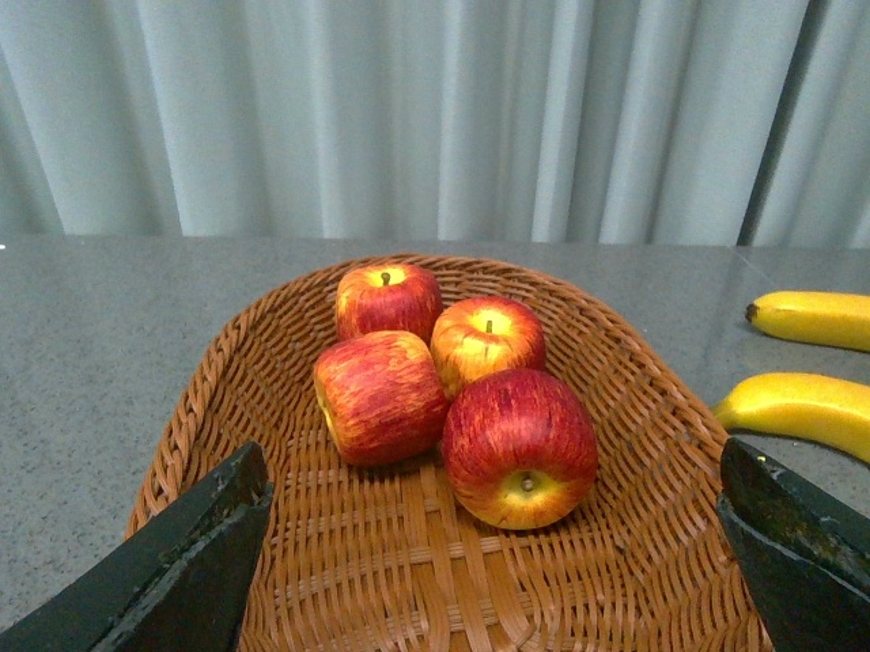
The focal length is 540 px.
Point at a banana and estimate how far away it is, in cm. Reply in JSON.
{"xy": [813, 318], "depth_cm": 41.7}
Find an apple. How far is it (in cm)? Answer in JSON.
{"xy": [518, 444], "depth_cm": 22.1}
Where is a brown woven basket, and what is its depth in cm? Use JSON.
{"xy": [375, 563], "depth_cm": 24.0}
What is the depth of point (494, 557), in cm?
24.4
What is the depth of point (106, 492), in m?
0.288
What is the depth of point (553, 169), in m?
0.591
